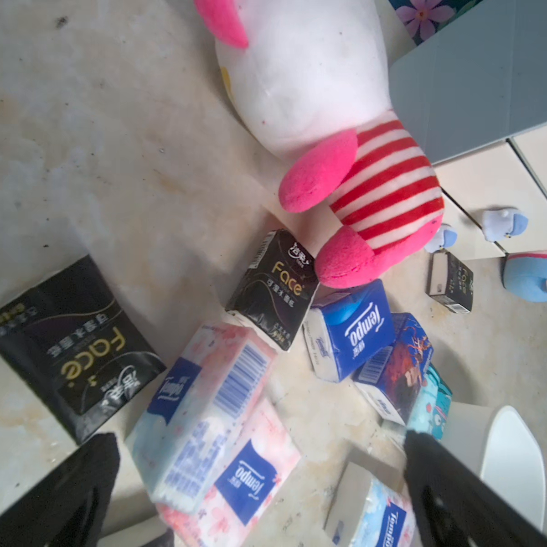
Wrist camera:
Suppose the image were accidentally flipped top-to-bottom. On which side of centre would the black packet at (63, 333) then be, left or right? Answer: left
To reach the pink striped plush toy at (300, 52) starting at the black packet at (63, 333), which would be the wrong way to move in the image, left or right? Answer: left
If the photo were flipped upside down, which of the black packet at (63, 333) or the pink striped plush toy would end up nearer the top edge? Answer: the black packet
